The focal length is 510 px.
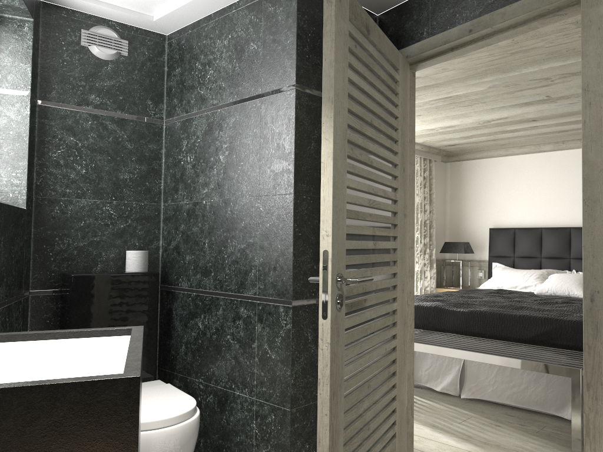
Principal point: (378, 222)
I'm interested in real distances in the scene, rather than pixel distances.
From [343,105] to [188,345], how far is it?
198 centimetres

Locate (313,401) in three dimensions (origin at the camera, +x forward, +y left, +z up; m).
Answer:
(2.73, 0.35, -0.95)

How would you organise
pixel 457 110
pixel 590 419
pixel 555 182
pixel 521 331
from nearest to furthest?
pixel 590 419 → pixel 521 331 → pixel 457 110 → pixel 555 182

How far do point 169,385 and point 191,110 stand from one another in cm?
170

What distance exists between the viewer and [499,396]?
4.39m

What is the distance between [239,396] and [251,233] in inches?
36.0

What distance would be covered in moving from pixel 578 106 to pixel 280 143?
3.63 meters

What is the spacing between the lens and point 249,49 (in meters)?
2.94

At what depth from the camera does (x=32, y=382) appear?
3.78 feet

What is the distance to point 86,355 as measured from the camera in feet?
5.99

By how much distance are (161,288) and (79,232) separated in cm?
61

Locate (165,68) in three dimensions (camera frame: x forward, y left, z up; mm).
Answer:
(3545, 1466, 1059)

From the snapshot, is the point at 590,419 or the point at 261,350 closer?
the point at 590,419

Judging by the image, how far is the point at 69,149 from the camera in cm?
315

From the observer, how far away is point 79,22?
3198mm

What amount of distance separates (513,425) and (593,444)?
200 centimetres

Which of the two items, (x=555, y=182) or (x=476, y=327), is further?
(x=555, y=182)

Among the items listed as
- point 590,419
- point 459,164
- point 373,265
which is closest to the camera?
point 590,419

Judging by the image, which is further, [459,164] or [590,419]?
[459,164]

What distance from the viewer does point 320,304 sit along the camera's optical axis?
2.00 m

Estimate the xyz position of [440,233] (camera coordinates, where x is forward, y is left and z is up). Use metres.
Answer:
(8.14, -0.97, -0.19)

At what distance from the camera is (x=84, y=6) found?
3136mm

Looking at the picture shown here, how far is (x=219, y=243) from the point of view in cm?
305
